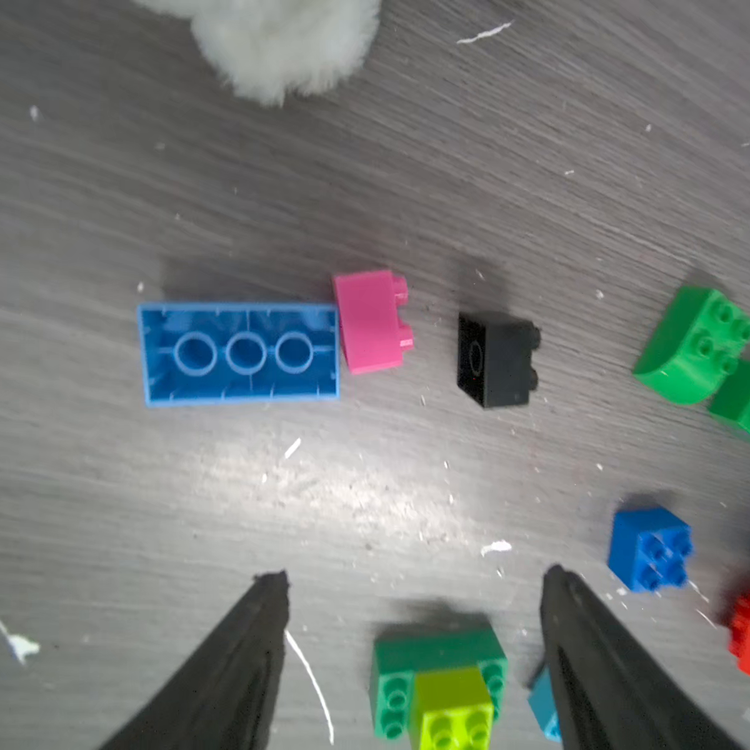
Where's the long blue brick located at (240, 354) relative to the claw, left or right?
left

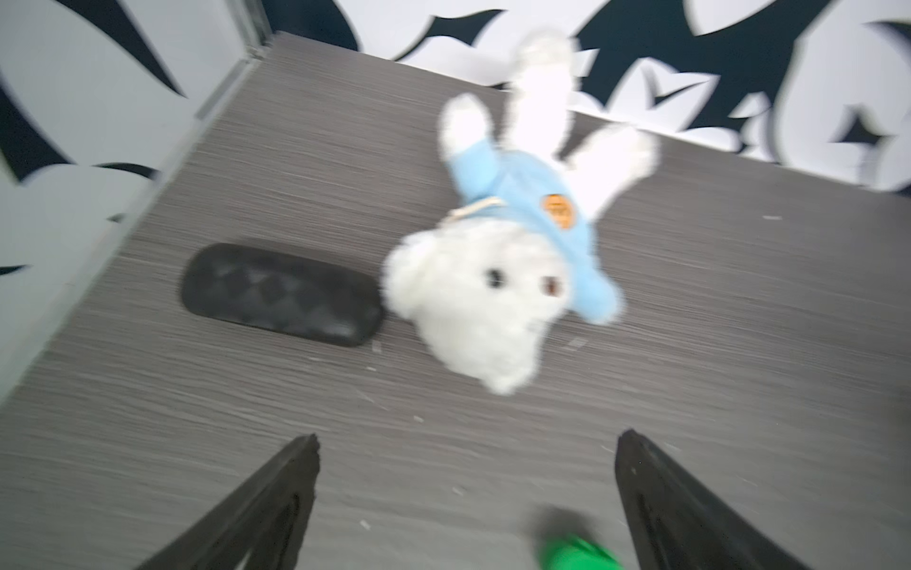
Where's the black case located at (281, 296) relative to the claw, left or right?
left

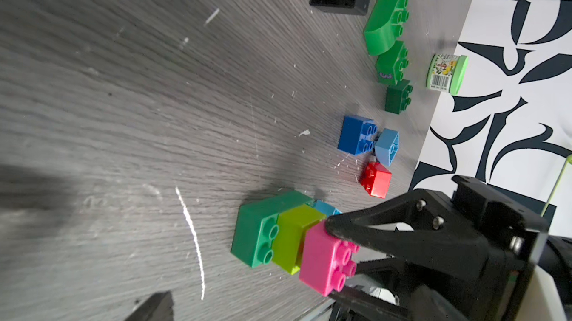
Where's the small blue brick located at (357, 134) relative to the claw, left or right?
right

